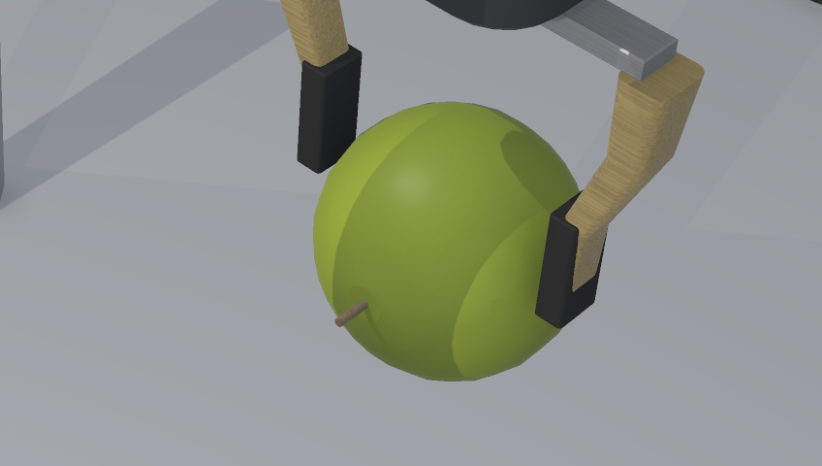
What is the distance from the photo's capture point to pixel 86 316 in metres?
2.07

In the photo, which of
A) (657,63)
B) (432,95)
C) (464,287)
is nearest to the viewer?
(657,63)

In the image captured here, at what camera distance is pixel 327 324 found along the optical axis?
2.10m

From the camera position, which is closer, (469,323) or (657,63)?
(657,63)

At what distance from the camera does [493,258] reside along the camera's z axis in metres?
0.56

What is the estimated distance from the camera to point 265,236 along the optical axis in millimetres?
2184

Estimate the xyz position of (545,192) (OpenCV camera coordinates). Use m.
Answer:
(0.035, -0.010, 0.569)

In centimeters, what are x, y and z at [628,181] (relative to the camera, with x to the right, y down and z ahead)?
(5.1, -1.2, 51.8)

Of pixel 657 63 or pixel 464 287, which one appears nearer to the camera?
pixel 657 63

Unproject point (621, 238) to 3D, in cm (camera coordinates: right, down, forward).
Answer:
(21.4, 0.5, 223.5)

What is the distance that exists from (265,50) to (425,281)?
188.1 centimetres

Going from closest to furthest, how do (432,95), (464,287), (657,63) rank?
1. (657,63)
2. (464,287)
3. (432,95)

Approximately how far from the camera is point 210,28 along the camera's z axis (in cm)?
244.5

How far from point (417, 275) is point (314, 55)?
0.215 feet

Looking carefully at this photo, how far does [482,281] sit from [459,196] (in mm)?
22

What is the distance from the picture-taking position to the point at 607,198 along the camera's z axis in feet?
1.73

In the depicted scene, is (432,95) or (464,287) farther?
(432,95)

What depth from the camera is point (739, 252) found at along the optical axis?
2.23m

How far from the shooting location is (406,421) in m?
2.01

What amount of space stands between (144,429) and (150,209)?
1.006 feet

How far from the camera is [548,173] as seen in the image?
1.879 ft

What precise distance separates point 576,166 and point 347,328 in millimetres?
1738
